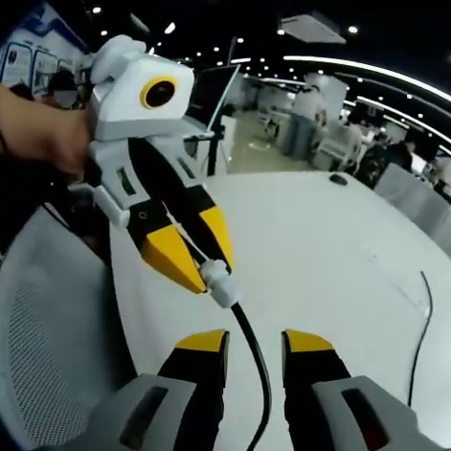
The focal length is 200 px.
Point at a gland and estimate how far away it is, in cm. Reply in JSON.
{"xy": [217, 279], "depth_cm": 11.8}
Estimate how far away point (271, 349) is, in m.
0.26
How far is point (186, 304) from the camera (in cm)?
29.2
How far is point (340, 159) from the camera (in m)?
2.62
